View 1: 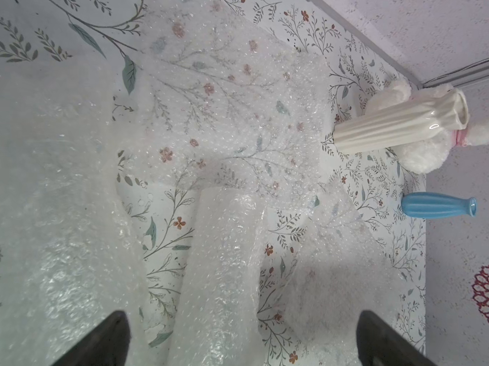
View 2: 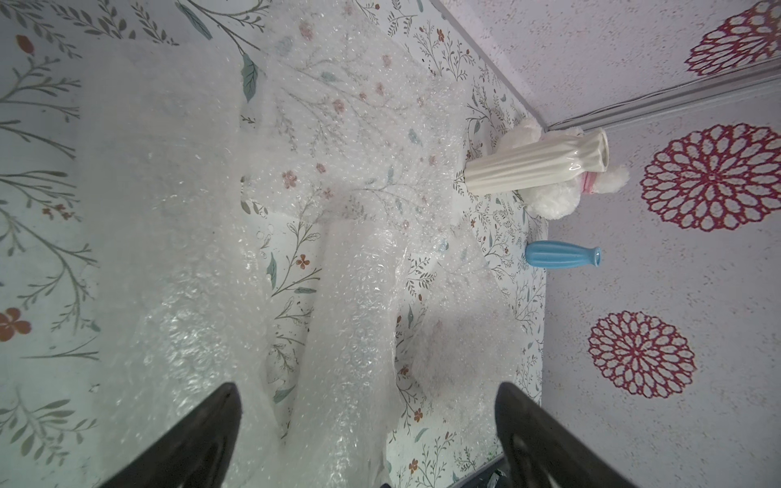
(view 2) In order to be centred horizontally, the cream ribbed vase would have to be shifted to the left.
